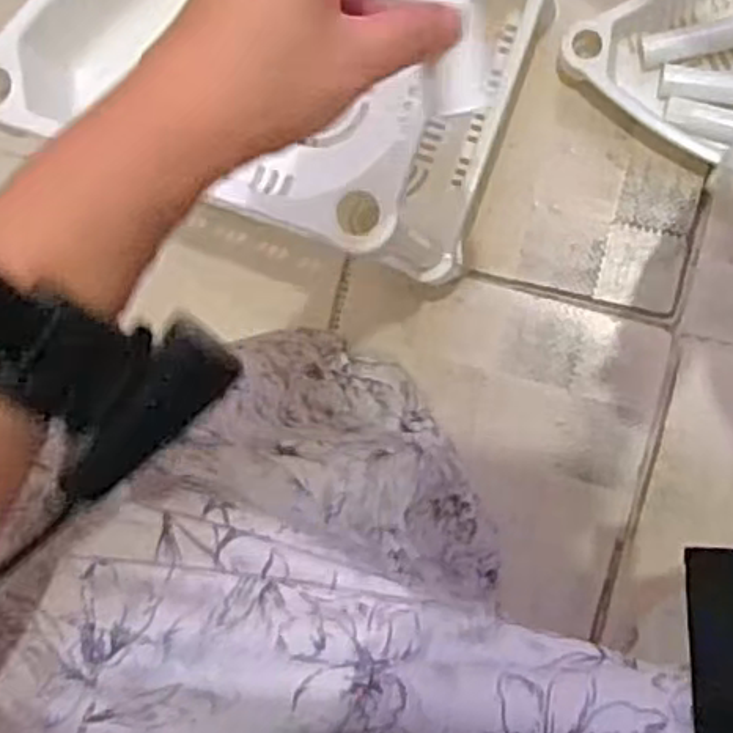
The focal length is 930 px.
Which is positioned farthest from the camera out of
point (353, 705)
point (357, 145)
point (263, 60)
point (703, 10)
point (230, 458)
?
point (703, 10)

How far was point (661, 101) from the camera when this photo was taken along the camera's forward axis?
785 millimetres

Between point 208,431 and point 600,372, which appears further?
point 600,372

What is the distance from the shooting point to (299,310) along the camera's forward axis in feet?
2.902

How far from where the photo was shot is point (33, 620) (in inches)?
15.39

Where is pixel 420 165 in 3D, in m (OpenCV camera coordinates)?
(0.046, -0.169, 0.766)

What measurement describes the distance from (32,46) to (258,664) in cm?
40.6

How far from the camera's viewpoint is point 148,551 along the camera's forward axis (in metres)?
0.402

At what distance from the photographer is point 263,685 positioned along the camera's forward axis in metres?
0.378

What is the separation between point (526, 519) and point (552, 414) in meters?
0.097

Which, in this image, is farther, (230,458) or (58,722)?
(230,458)

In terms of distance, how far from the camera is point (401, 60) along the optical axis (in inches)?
12.95

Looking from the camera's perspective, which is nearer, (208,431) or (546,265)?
(208,431)

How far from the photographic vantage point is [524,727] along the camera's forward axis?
14.24 inches

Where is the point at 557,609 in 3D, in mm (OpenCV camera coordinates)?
(171, 212, 827)

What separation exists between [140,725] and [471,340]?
508 millimetres

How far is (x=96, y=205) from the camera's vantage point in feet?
0.925

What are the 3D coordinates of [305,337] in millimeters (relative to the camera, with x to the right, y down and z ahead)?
(-50, -27, 801)

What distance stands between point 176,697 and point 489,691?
0.122 m

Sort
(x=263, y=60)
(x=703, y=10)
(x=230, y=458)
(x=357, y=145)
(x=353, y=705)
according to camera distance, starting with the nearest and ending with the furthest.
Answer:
(x=263, y=60) → (x=353, y=705) → (x=230, y=458) → (x=357, y=145) → (x=703, y=10)

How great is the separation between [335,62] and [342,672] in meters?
0.230

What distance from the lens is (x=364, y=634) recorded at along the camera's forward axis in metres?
0.390

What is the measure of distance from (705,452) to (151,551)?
546 millimetres
